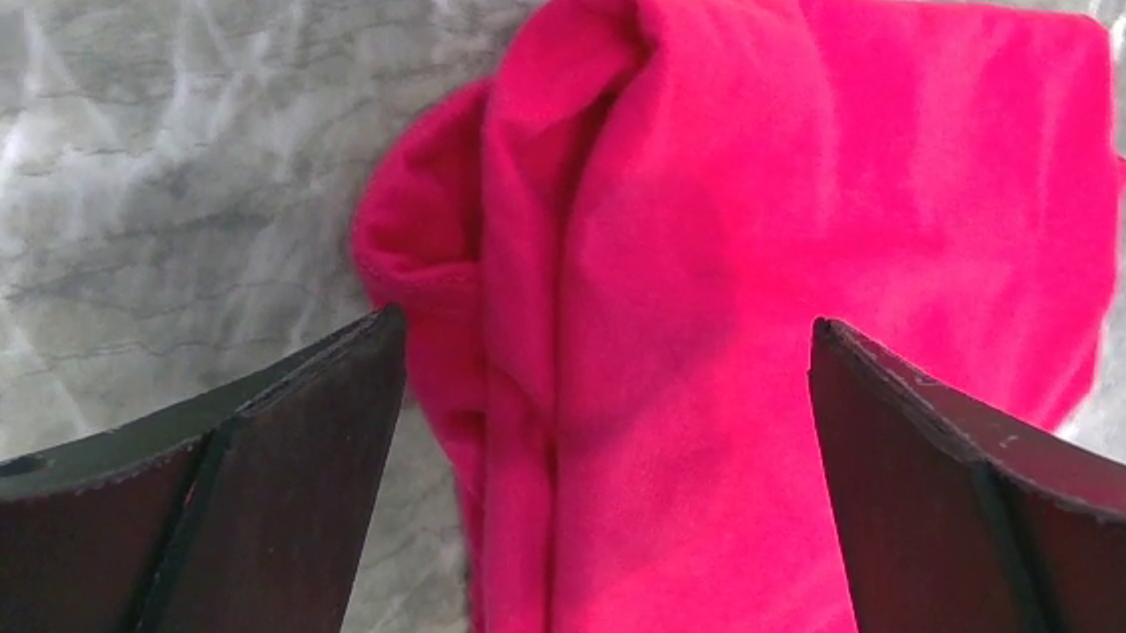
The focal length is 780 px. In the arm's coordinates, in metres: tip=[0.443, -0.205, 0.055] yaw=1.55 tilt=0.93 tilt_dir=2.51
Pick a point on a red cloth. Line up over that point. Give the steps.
Red cloth: pixel (613, 234)
Where the gripper would land: (593, 326)
Offset right in the picture ≈ 0.005 m
Offset up in the picture ≈ 0.018 m
Picture right, in the arm's axes = (cos(yaw), sin(yaw)) = (cos(1.55), sin(1.55)) = (0.021, 1.000)
Picture up, in the arm's axes = (-sin(yaw), cos(yaw)) = (-1.000, 0.021)
Move = offset right · picture right + offset up · picture up = 0.005 · (0.021, 1.000) + 0.018 · (-1.000, 0.021) = (-0.018, 0.005) m
New position = tip + move = (0.443, -0.205) + (-0.018, 0.005) = (0.425, -0.200) m
Length of the move = √((-0.018)² + 0.005²) = 0.019 m
Already lined up (within 0.02 m)? 0.019 < 0.02, so yes
